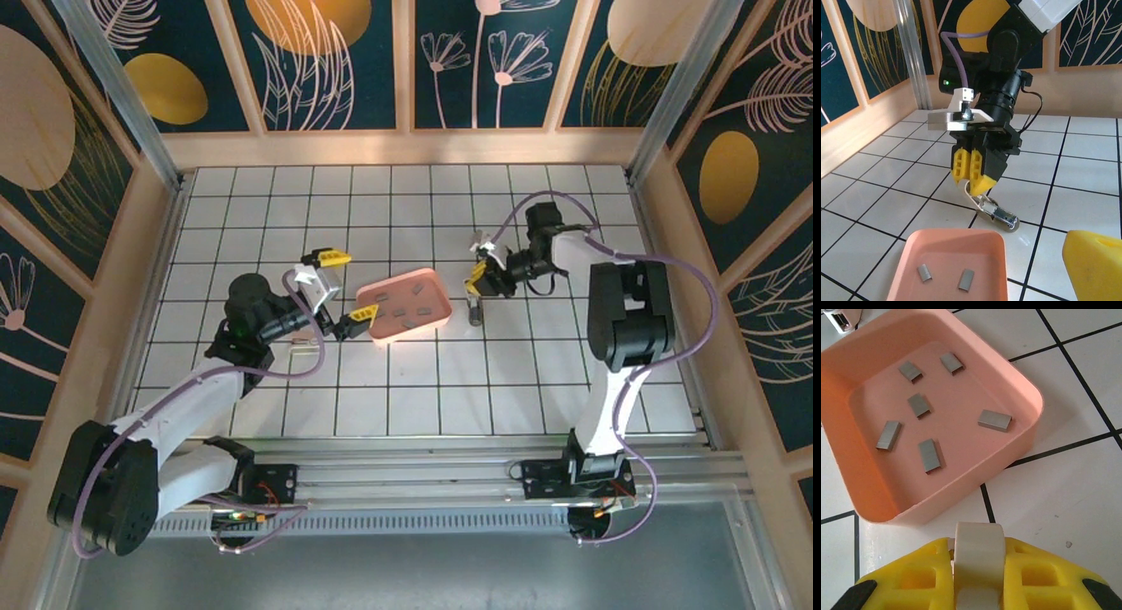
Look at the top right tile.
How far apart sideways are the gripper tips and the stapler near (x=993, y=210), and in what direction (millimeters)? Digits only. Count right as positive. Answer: 87
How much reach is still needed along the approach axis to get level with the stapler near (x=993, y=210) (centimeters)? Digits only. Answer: 23.6
